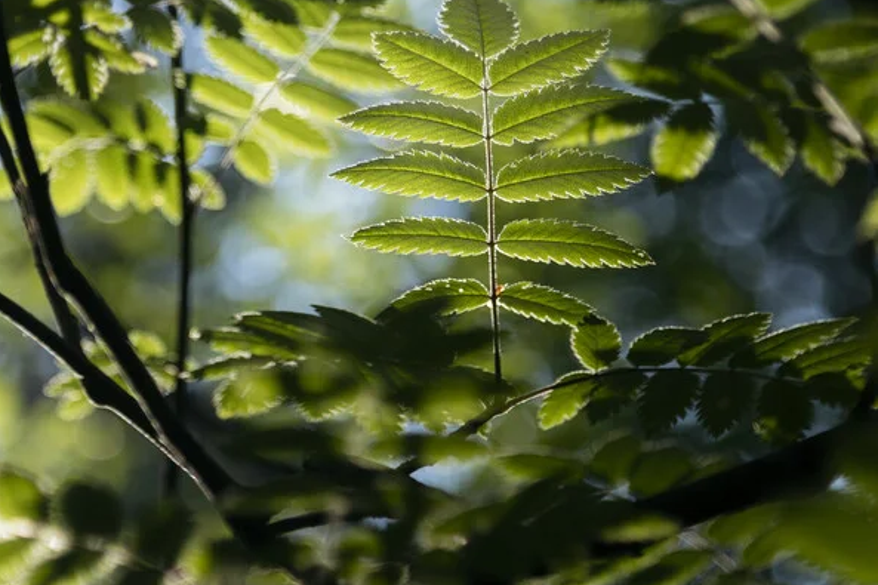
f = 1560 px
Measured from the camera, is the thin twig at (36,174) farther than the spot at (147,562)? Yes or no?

Yes.

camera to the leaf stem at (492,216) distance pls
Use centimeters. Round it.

Around 44 centimeters.

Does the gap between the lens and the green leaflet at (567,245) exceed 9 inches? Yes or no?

Yes.

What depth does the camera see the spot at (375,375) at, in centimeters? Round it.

Around 40 centimeters.

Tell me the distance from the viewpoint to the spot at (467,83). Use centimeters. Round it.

Around 46 centimeters.

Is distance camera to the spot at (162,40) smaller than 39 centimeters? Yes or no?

No.

